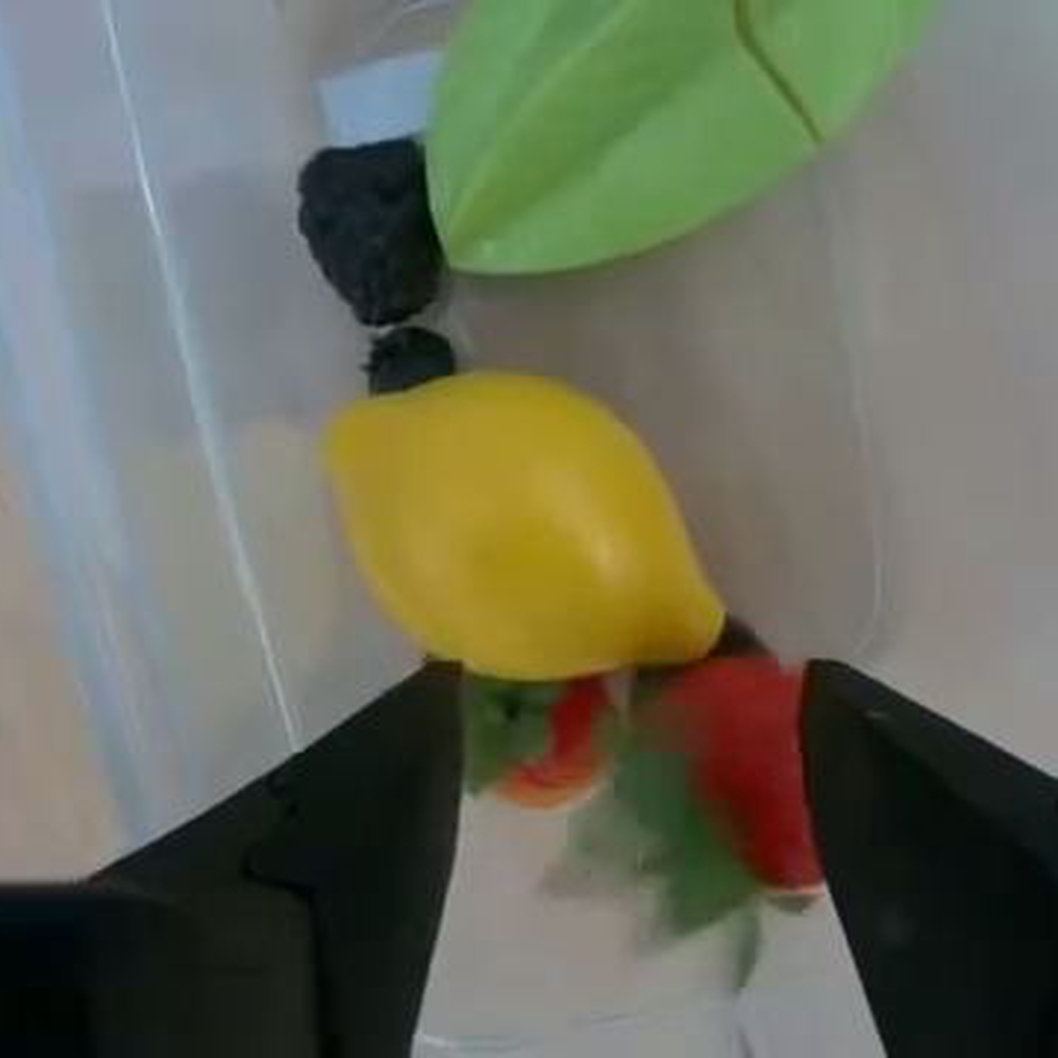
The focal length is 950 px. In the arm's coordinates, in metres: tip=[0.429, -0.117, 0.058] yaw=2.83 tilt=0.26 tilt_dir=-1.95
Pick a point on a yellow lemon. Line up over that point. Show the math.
Yellow lemon: pixel (518, 530)
Where the gripper would land: (624, 667)
Error right in the image ≈ -0.014 m
Error up in the image ≈ 0.018 m
Image right, in the arm's axes = (cos(yaw), sin(yaw)) = (cos(2.83), sin(2.83)) = (-0.952, 0.307)
Image up, in the arm's axes = (-sin(yaw), cos(yaw)) = (-0.307, -0.952)
Move = error right × image right + error up × image up = -0.014 × (-0.952, 0.307) + 0.018 × (-0.307, -0.952) = (0.008, -0.021) m
New position = tip + move = (0.429, -0.117) + (0.008, -0.021) = (0.437, -0.138) m
Length of the move = √(0.008² + (-0.021)²) = 0.022 m
Lined up before moving (within 0.02 m)? 0.022 ≥ 0.02, so no
